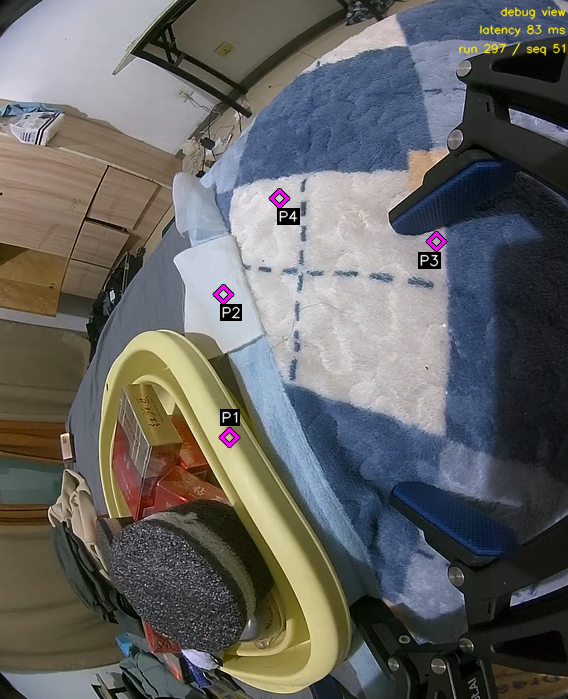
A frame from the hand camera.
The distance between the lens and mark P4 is 6 inches.
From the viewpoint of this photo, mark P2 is 7 inches away.
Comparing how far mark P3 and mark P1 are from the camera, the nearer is mark P3.
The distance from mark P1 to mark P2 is 3 inches.
